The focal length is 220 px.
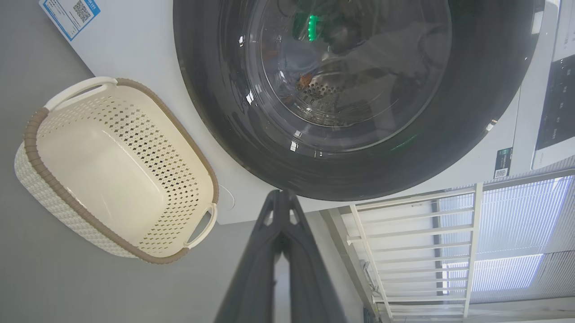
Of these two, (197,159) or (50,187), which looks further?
(197,159)

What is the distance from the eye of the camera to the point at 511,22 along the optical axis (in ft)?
0.751

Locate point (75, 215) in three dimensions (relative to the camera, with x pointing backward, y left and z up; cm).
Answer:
(-27.2, 27.5, -7.5)

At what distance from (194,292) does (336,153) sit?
18.84 inches

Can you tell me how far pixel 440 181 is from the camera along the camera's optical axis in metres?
0.420

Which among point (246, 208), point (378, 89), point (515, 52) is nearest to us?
point (515, 52)

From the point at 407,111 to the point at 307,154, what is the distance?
0.594ft

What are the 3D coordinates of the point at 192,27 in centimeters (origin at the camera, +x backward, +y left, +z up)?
(-30.9, 13.7, 18.8)

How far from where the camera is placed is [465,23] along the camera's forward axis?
0.254m

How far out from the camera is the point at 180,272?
1.667 feet

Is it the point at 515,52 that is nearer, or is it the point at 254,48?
the point at 515,52

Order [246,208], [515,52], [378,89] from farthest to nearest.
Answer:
[246,208] → [378,89] → [515,52]

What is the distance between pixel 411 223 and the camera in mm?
1669

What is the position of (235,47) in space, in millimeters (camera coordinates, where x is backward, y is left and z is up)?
(-342, 81, 173)

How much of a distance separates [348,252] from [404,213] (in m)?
0.552

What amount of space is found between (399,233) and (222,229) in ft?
5.089

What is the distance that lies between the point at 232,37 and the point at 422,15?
26.4 centimetres

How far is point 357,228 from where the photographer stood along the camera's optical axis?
6.051ft

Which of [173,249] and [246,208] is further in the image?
[246,208]

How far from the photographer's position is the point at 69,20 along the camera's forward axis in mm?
359

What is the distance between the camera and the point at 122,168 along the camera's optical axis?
455 mm

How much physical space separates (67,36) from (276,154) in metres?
0.445

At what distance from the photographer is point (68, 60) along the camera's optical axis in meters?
0.401
